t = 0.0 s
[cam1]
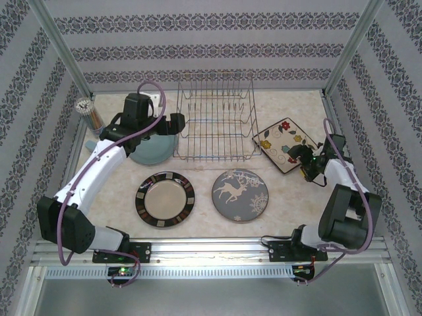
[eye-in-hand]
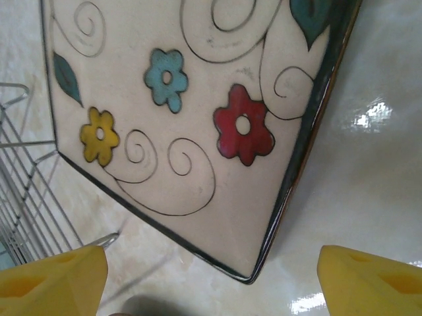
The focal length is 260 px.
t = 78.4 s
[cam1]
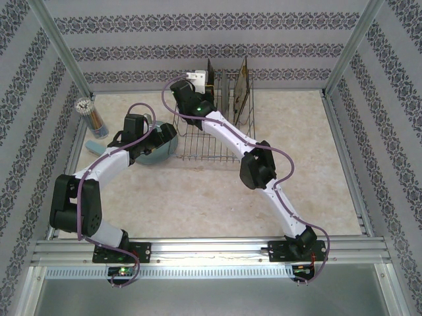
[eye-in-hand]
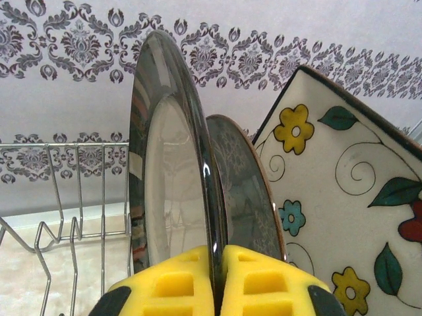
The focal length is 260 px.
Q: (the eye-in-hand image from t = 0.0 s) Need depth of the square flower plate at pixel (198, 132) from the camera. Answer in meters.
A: About 0.15 metres
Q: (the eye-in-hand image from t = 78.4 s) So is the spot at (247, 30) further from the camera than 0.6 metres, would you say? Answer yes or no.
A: No
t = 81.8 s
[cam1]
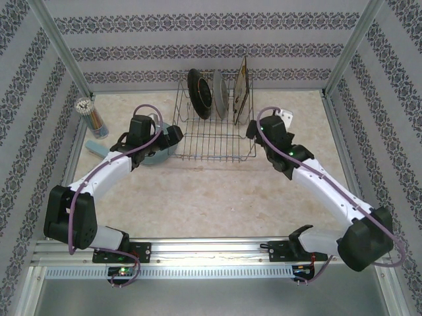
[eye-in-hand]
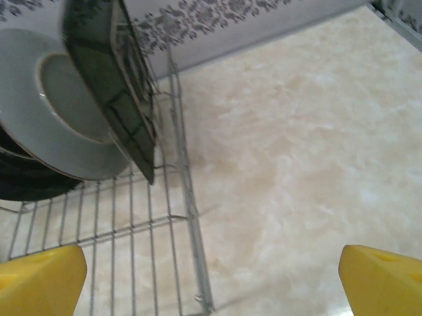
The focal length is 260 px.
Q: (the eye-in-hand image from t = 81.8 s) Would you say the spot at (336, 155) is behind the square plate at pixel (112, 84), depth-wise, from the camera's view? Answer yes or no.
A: Yes
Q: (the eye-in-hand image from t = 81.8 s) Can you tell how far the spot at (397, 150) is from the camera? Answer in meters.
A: About 0.32 metres
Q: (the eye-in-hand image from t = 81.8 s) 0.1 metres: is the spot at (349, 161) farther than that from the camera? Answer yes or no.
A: Yes
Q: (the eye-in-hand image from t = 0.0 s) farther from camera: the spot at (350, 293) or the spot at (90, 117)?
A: The spot at (90, 117)
